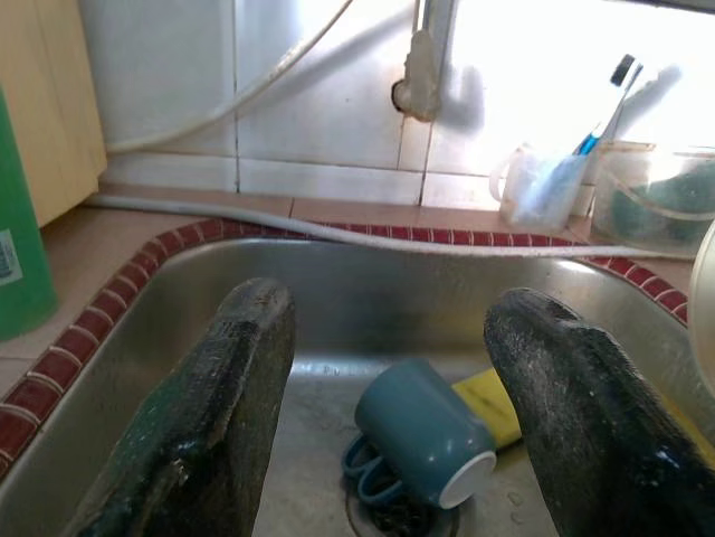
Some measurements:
| more distant of the surface at (x=334, y=441) / the blue mug seen at (x=419, y=430) | the surface at (x=334, y=441) |
| excess range of the surface at (x=453, y=441) relative to the surface at (x=613, y=446) | 0.260m |
| camera distance the yellow sponge seen at (x=491, y=396) minus the surface at (x=573, y=361) | 0.340m |
| Euclidean distance the blue mug seen at (x=419, y=430) to the surface at (x=381, y=479) | 0.052m |
| the surface at (x=573, y=361)–the yellow sponge seen at (x=491, y=396) distance | 0.365m |
